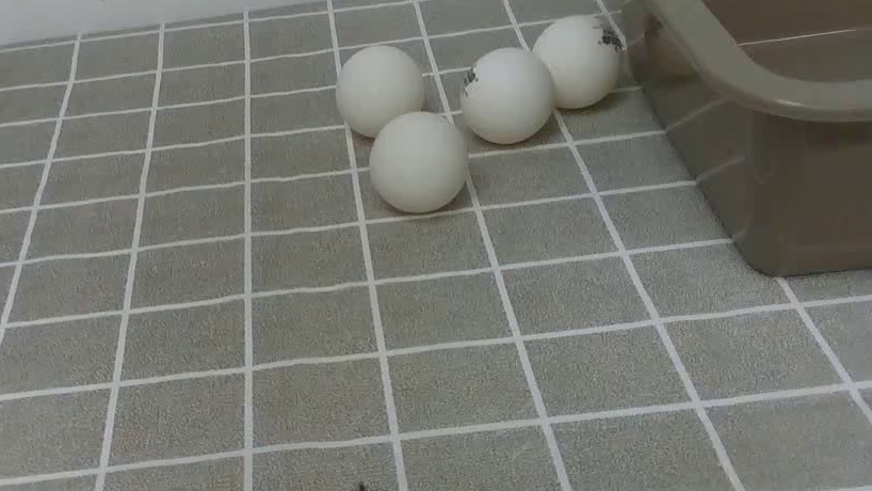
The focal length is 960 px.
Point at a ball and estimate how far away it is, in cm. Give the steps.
Pixel: (417, 165)
Edges: (417, 112), (417, 212)
Apparent size = 212 - 112 = 100 px
Actual size ~ 3.9 cm
Distance = focal length * actual size / apparent size = 960 * 3.9 / 100 = 37.4 cm
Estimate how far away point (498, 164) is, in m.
0.412
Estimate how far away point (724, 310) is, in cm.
33.4
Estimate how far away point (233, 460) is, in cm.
30.5
